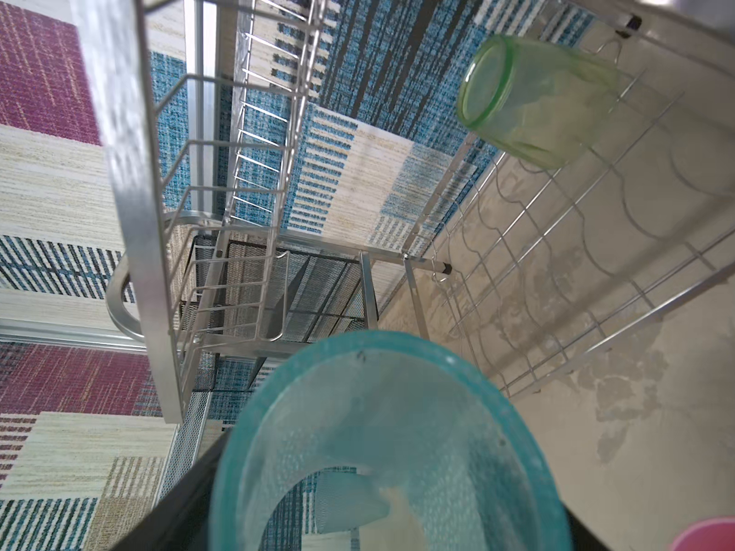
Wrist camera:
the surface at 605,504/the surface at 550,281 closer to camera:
surface at 605,504
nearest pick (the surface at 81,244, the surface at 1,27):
surface at 1,27
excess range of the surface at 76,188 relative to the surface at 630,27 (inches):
6
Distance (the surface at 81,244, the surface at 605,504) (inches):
29
